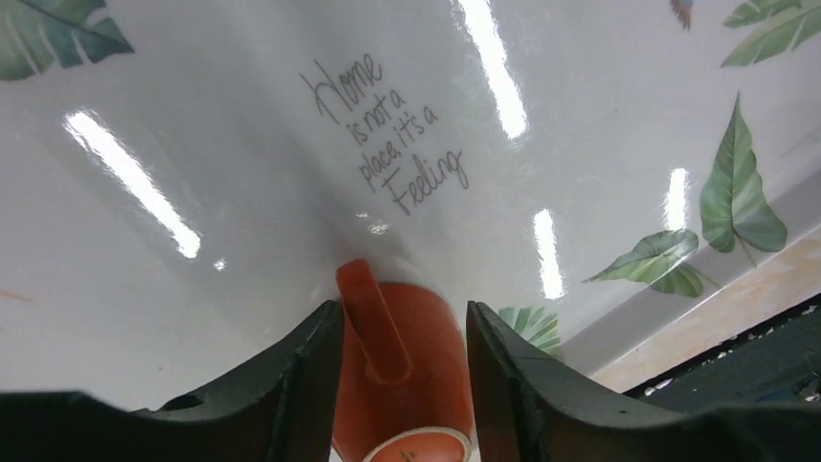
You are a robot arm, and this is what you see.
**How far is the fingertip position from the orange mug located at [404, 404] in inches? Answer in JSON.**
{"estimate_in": 1.1}

